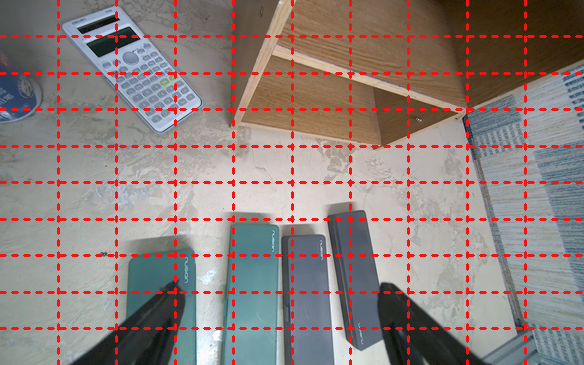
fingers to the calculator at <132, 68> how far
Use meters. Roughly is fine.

0.33 m.

